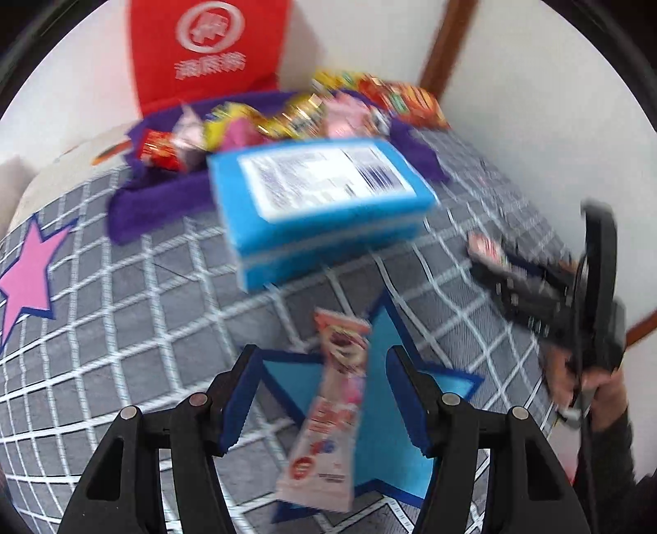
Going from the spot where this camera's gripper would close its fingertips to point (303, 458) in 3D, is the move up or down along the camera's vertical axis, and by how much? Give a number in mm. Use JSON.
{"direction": "down", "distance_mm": 44}

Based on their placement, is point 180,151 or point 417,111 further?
point 417,111

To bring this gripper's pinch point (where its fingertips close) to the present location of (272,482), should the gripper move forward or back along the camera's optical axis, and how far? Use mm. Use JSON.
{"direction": "back", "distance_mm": 24}

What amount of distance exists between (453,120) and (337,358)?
732 mm

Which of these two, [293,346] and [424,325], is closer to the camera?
[293,346]

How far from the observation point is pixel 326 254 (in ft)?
0.57

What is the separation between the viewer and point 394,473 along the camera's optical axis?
0.12 metres

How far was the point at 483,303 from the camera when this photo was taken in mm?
197

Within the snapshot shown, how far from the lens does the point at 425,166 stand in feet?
0.86

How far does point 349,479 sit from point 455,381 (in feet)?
0.38

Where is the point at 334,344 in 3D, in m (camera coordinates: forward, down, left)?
(0.138, 0.033, -0.005)

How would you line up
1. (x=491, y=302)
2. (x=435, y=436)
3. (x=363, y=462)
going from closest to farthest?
(x=435, y=436), (x=363, y=462), (x=491, y=302)

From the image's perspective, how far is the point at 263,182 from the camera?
0.468 feet

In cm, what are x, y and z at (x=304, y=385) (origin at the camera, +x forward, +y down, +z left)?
(14.4, 6.0, 1.2)

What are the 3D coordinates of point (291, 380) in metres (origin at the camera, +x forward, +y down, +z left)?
(0.144, 0.057, 0.020)

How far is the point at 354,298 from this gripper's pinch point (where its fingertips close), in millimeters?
60

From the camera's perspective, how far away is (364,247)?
18.9 centimetres

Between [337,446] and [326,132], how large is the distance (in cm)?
29.0

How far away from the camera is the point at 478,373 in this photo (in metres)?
0.16

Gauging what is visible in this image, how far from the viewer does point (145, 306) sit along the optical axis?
0.480ft

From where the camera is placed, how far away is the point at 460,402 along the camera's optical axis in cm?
6.9

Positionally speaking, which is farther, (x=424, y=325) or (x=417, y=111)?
(x=417, y=111)

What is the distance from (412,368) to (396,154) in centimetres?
17.9

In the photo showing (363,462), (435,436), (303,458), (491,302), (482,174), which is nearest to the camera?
(435,436)

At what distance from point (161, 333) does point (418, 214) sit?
0.675 feet

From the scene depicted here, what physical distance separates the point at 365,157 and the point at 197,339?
0.18 m

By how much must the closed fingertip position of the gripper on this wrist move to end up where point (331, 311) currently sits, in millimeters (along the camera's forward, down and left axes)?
(41, -17, -5)
